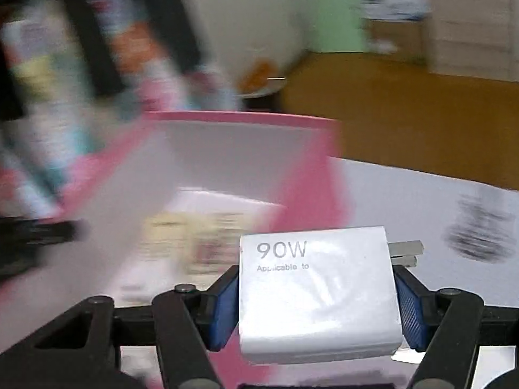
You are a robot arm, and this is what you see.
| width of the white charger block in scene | 5.2 centimetres |
